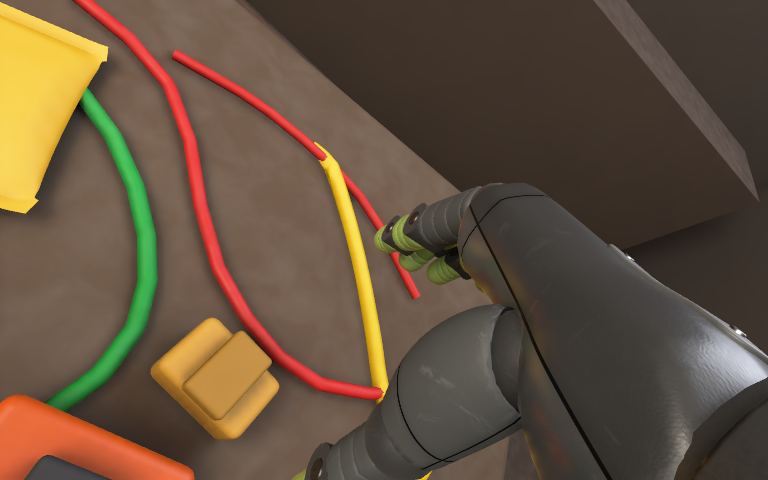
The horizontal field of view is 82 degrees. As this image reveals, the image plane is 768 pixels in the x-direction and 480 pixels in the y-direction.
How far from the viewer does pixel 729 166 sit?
4.547 feet

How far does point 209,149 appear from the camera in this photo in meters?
0.488

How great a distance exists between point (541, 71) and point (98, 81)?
1.230m

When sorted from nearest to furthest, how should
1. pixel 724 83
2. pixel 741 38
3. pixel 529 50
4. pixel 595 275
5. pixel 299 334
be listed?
1. pixel 595 275
2. pixel 299 334
3. pixel 529 50
4. pixel 741 38
5. pixel 724 83

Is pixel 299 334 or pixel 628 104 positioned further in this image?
pixel 628 104

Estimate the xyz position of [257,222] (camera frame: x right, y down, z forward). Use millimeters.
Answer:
(-140, -19, 490)

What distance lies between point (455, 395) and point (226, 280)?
14.89 inches

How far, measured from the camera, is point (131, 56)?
0.473 m

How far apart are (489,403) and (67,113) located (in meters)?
0.458

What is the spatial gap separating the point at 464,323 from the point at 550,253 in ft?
0.082

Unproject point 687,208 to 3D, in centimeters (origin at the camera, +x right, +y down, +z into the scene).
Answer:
(106.2, -11.0, 154.8)

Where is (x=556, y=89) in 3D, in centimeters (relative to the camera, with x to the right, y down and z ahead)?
(53.4, -46.6, 136.9)

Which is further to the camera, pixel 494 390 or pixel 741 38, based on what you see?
pixel 741 38

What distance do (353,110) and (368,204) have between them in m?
0.158

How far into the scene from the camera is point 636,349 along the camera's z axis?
0.072 m

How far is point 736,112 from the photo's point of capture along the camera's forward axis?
1.564 meters

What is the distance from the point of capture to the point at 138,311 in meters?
0.379

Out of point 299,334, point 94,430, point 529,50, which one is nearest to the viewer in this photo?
point 94,430

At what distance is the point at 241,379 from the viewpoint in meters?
0.355

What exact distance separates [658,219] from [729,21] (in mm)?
655

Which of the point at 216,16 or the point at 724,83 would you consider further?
the point at 724,83

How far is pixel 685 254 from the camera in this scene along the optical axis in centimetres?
184.1

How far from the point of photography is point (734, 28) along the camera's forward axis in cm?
138.0
